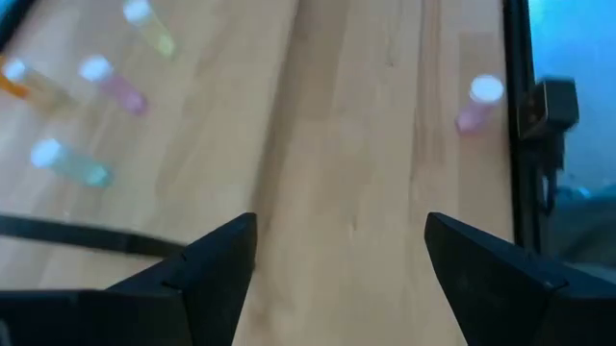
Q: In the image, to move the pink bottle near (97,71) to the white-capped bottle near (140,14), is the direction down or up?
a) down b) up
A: b
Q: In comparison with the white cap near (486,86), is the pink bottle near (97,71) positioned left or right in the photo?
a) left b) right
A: a
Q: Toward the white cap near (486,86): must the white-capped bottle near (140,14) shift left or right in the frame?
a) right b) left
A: a
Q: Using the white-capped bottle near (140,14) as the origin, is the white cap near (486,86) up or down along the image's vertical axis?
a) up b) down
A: b
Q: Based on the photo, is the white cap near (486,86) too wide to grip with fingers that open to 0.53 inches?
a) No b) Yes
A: b
